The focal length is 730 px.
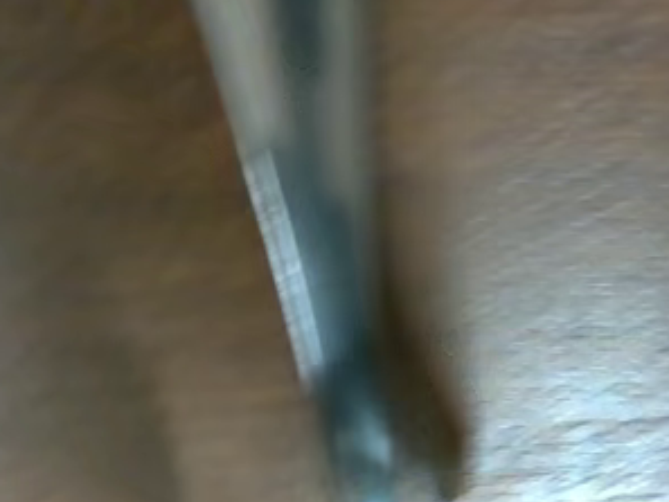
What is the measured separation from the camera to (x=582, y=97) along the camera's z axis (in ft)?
0.269

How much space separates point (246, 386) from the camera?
0.094 m

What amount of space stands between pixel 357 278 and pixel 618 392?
3.9 cm

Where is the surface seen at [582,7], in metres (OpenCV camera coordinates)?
(0.026, -0.026, 0.079)

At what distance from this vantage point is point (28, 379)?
0.302ft

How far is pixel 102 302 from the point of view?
8.9 centimetres

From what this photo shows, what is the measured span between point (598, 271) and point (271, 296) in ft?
0.132

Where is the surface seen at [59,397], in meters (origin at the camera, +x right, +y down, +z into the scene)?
(-0.035, 0.019, 0.093)

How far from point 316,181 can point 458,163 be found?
0.054 feet

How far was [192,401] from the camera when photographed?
0.094 meters

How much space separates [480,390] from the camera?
0.095 metres

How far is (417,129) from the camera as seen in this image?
8.3 cm

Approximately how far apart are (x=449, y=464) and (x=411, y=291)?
0.027 metres

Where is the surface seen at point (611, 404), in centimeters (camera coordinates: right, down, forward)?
(3.8, 2.1, 9.7)

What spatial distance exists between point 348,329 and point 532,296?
2.3 centimetres

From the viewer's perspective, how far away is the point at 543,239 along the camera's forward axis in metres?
0.088

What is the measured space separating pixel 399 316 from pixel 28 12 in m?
0.053

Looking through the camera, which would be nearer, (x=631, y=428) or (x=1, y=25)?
(x=1, y=25)

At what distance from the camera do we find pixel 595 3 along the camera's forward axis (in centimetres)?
7.8
